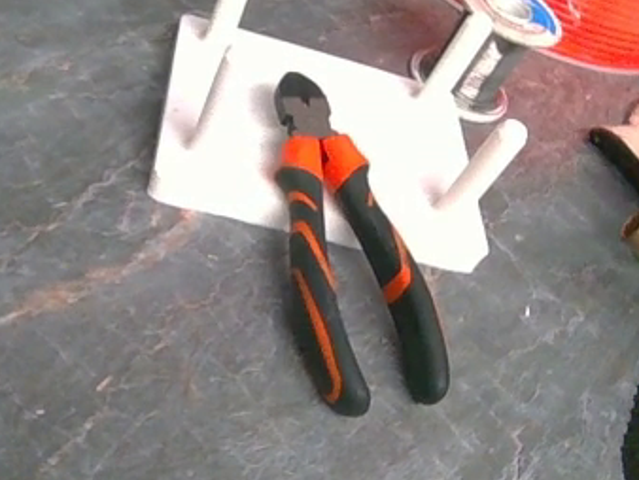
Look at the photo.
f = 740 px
**please estimate depth for point column 165, row 259
I need it in cm. Use a full sentence.**
Point column 165, row 259 lies at roughly 30.3 cm from the camera.

**ok so point column 348, row 125 and point column 127, row 473, which one is further away from the camera in this shot
Use a full sentence.**
Given point column 348, row 125 and point column 127, row 473, the farther one from the lens is point column 348, row 125.

**What's the distance from my viewpoint to point column 241, row 305 in cm? Use a full sentence.**
Point column 241, row 305 appears at a camera distance of 30.3 cm.

**How distant is point column 241, row 305 from point column 127, row 473 in cm? Use a full sentence.**
The vector from point column 127, row 473 to point column 241, row 305 has a length of 8.4 cm.

**Estimate the real-world distance between point column 348, row 125 and point column 634, row 89. I need it in cm. Use a full sentence.**
The segment joining point column 348, row 125 and point column 634, row 89 has a length of 28.6 cm.

**Determine whether point column 435, row 380 is positioned farther from the camera than point column 634, row 89. Reply YES or NO.**
NO

**Find the depth of point column 447, row 446. I need it in cm. Use a full sentence.**
From the lens, point column 447, row 446 is about 29.6 cm away.

**what is distance between point column 435, row 380 and point column 447, row 446
I need it in cm. Use a full sentence.**
Going straight from point column 435, row 380 to point column 447, row 446 covers 2.6 cm.

